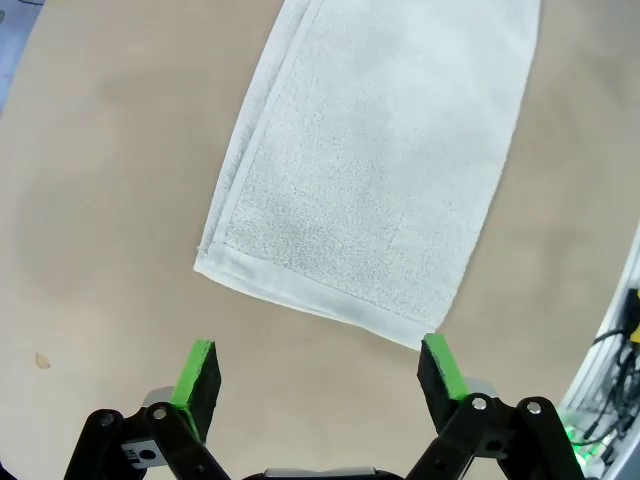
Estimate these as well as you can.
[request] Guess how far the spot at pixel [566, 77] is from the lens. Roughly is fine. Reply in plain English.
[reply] I'd say 23 centimeters.
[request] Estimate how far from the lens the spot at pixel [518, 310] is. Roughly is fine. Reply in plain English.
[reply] Maybe 27 centimeters.
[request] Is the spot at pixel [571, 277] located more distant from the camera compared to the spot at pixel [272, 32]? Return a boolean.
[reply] true
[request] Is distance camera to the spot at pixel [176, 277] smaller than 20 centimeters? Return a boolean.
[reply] false
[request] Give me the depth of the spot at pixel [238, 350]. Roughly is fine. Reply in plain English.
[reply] Estimated at 26 centimeters.
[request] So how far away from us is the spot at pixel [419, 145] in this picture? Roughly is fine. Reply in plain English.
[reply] Looks like 24 centimeters.
